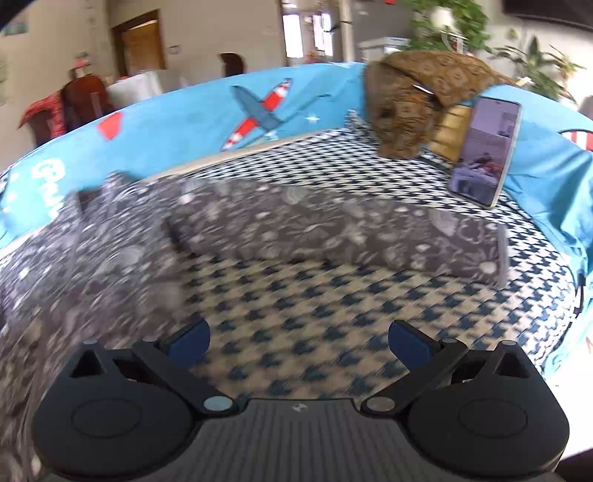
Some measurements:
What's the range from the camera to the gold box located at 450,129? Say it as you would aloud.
Thirty-seven centimetres.
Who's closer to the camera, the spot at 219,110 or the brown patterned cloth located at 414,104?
The brown patterned cloth located at 414,104.
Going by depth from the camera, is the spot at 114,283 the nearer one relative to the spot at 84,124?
Yes.
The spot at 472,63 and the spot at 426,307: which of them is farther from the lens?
The spot at 472,63.
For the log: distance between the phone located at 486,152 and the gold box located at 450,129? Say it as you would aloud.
Eleven centimetres.
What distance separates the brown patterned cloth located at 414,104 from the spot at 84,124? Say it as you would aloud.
One hundred seventy-two centimetres.
